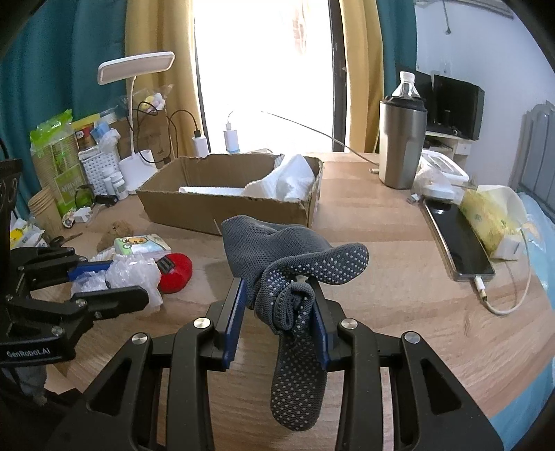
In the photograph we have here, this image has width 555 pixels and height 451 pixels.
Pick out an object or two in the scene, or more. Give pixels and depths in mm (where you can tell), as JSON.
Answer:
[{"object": "yellow tissue pack", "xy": [486, 215]}, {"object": "phone", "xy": [458, 239], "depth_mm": 210}, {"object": "open cardboard box", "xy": [225, 208], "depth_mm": 235}, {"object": "steel tumbler", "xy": [402, 142], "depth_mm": 287}]

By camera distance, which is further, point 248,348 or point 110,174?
point 110,174

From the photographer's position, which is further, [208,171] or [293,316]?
[208,171]

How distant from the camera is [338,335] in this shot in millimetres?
75

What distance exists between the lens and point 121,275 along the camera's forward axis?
11.5 cm

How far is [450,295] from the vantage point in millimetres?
162

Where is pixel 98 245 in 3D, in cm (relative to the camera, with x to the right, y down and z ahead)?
(-26.7, 2.8, 24.2)

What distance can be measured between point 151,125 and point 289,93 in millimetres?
991

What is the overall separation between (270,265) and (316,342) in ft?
0.16

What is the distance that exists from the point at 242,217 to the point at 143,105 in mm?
528

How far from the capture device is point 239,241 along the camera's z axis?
0.464 feet

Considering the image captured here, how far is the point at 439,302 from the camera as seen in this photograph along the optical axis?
16.0 centimetres

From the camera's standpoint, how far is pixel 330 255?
11.6 cm

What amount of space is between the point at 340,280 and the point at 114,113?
781mm

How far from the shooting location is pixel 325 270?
117mm

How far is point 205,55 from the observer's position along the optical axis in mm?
1084

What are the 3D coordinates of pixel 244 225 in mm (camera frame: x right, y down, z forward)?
(-21, -1, 147)

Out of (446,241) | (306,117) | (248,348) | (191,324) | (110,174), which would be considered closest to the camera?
(191,324)
